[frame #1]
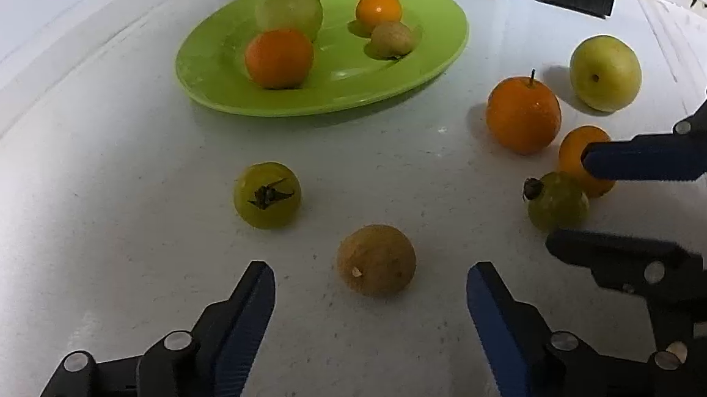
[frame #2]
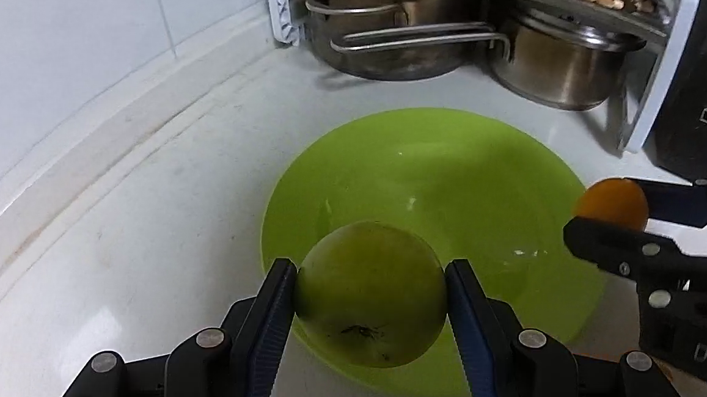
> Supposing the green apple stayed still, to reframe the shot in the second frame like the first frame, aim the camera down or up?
down
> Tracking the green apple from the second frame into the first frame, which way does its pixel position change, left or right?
right
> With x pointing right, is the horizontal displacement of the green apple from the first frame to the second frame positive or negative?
negative
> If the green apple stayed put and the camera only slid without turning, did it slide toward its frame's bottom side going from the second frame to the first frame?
yes
